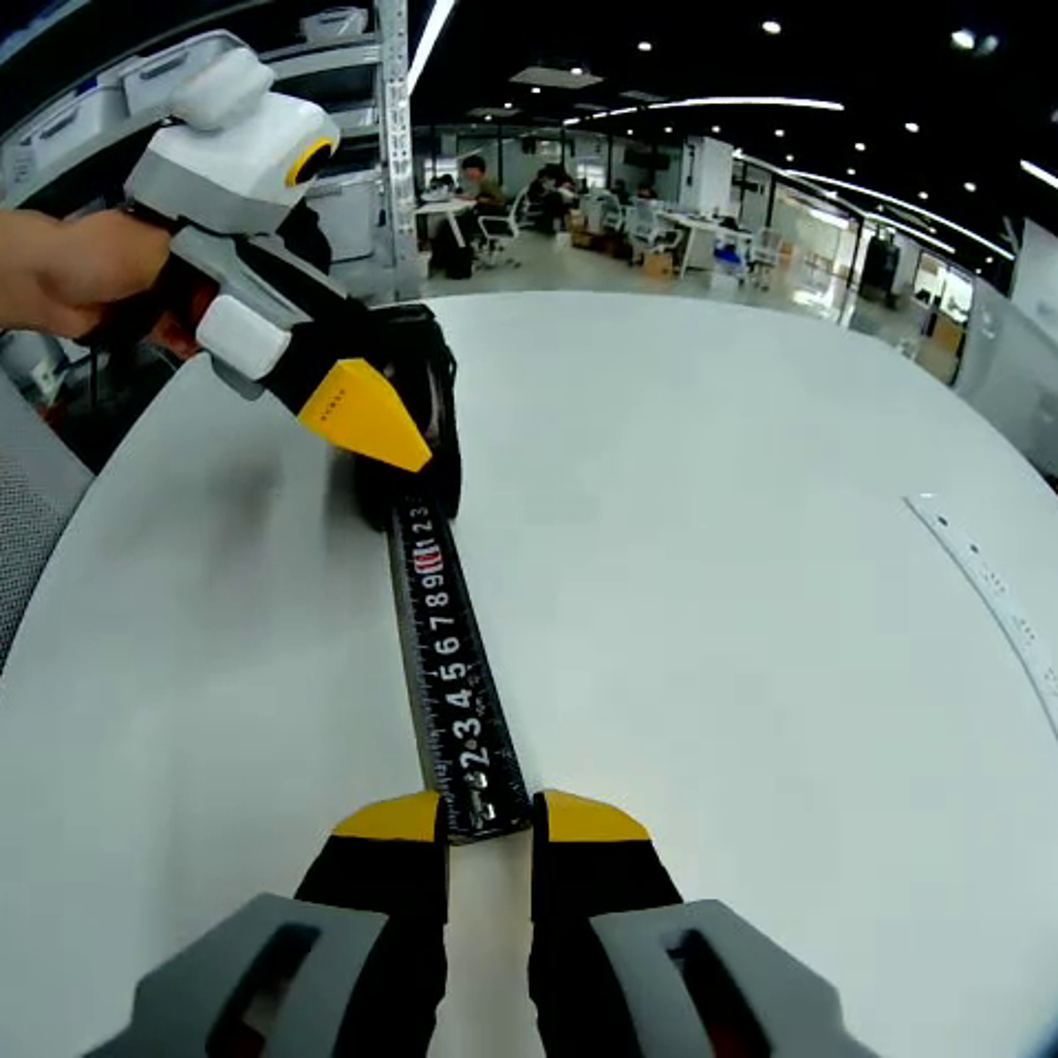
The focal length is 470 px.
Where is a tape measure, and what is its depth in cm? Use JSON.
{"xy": [459, 721], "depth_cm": 12.5}
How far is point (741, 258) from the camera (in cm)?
334.1
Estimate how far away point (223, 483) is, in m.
0.232
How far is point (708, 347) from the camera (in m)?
0.385
